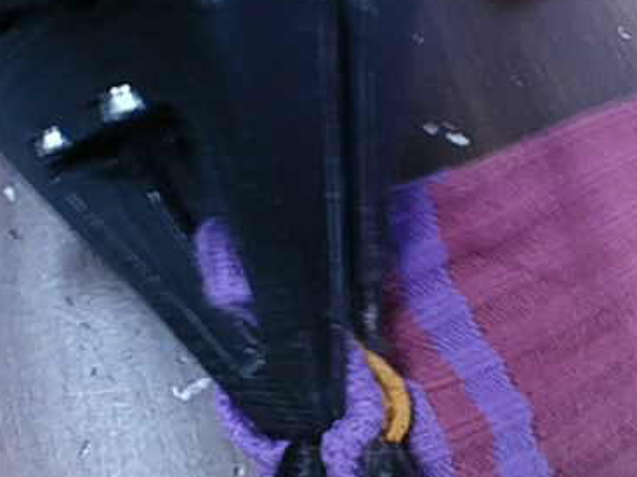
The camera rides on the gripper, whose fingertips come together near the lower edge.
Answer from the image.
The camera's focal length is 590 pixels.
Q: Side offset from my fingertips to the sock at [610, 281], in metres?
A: right 0.06
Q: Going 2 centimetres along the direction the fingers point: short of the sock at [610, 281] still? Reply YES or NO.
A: YES.
